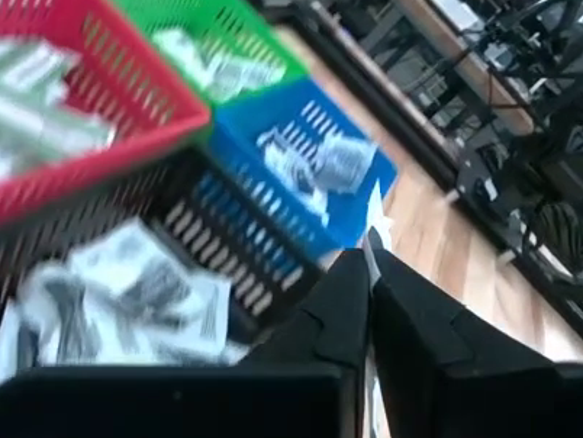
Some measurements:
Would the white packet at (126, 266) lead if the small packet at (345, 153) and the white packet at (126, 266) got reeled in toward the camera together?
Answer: Yes
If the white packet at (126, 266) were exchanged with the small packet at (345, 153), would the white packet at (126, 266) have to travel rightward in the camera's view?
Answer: Yes
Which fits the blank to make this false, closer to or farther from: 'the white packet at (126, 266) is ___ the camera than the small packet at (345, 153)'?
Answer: Farther from
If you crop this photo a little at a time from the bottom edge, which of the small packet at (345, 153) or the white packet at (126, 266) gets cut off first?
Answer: The white packet
